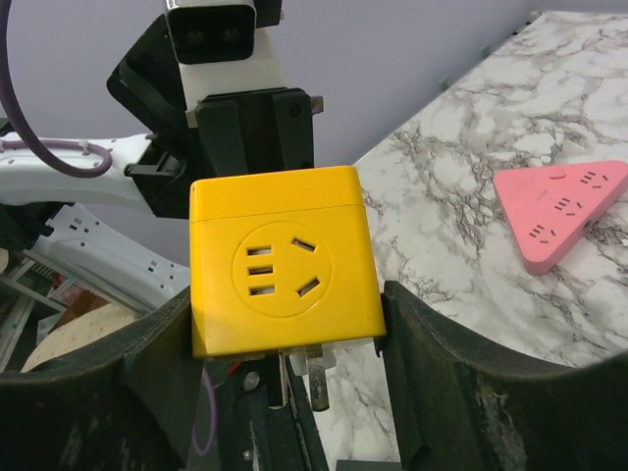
Horizontally in the photo, is the path from the yellow cube socket to the pink triangular power strip to the right or to the left?
right

In terms of width, is the yellow cube socket larger than 7 cm?
no

To get the pink triangular power strip over to the yellow cube socket, would it have to move closer to the camera or farther from the camera?
closer

